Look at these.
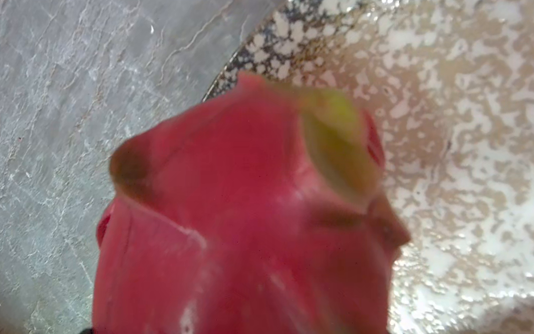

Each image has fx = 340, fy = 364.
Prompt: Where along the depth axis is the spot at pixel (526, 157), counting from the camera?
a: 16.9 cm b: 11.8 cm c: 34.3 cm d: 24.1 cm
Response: b

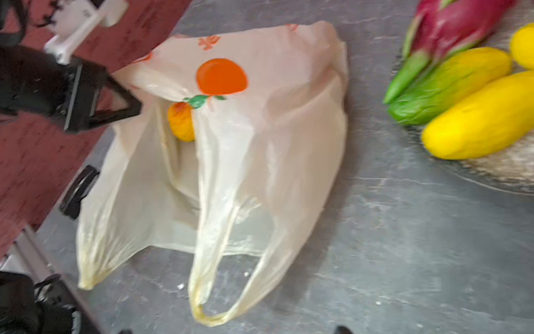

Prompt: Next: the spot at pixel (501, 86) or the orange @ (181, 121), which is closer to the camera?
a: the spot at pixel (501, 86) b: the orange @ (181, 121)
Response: a

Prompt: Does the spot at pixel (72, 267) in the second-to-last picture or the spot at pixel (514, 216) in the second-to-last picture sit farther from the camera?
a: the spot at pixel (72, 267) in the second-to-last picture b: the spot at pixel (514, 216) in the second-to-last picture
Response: a

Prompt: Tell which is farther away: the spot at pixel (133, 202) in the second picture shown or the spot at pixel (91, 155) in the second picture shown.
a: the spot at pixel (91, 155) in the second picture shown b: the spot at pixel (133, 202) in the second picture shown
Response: a

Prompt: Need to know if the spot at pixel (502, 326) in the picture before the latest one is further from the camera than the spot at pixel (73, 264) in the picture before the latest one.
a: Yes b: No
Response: b

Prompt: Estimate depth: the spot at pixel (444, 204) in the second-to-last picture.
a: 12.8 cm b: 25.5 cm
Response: a

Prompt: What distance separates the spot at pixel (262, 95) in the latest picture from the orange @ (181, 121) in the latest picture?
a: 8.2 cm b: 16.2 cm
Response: b

